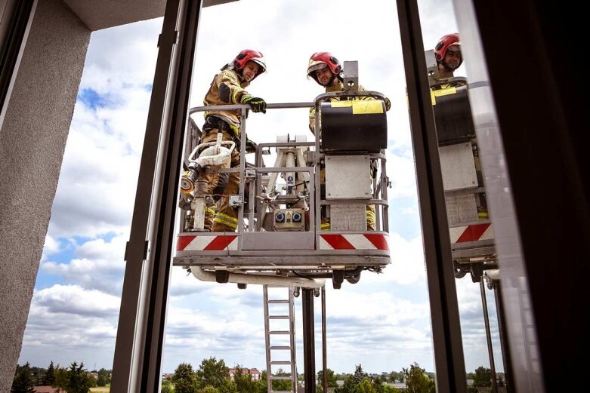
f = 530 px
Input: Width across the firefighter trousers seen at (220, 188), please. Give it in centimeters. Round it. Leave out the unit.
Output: 37
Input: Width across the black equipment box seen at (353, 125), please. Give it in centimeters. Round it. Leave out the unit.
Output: 55
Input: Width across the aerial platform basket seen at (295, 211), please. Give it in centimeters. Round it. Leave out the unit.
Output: 187
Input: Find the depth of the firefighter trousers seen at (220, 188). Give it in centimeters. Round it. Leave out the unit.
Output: 488
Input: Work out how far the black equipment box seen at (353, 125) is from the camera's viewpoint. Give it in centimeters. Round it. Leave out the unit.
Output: 437
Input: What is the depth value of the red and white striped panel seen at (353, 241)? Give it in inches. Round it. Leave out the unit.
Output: 170
